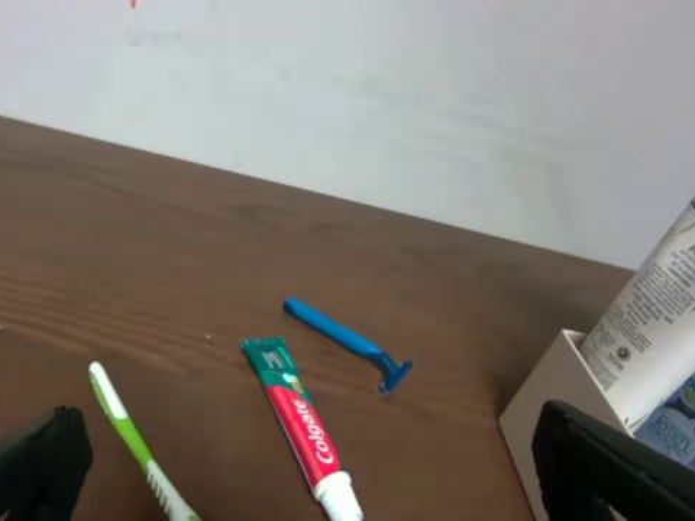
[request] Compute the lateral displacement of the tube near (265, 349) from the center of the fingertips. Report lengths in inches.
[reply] left by 1.0 inches
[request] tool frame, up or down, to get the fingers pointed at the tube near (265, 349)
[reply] down
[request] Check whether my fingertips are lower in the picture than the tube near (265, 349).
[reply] yes
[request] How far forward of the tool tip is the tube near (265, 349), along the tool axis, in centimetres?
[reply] about 20.2 centimetres
